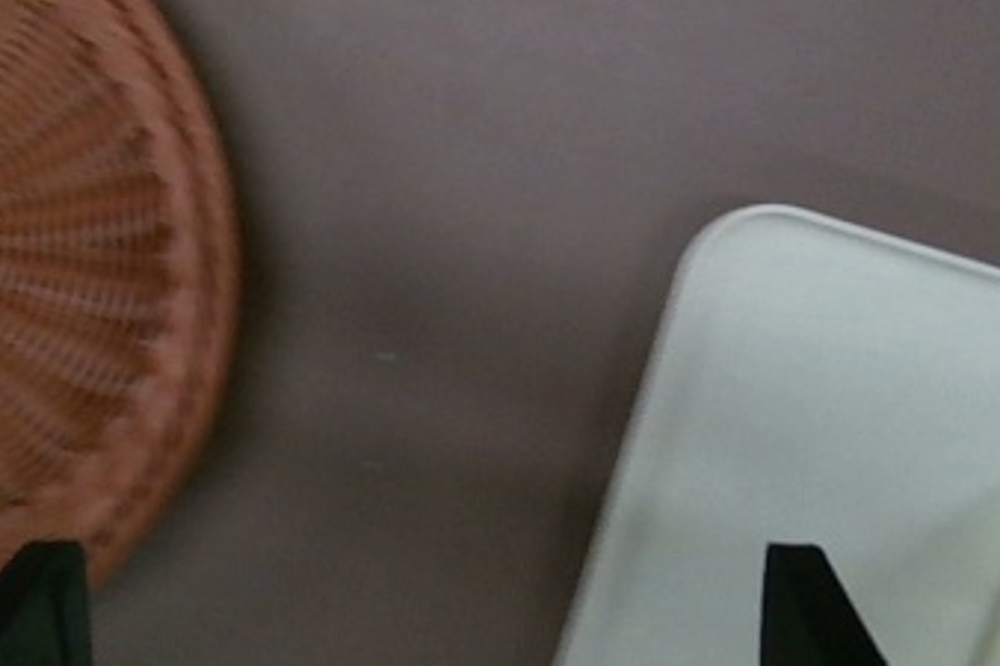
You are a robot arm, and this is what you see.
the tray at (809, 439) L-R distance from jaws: 12.2 centimeters to the right
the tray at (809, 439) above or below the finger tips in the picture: above
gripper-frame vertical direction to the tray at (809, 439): down
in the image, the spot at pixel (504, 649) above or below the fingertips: below
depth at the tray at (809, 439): 43.0 centimeters
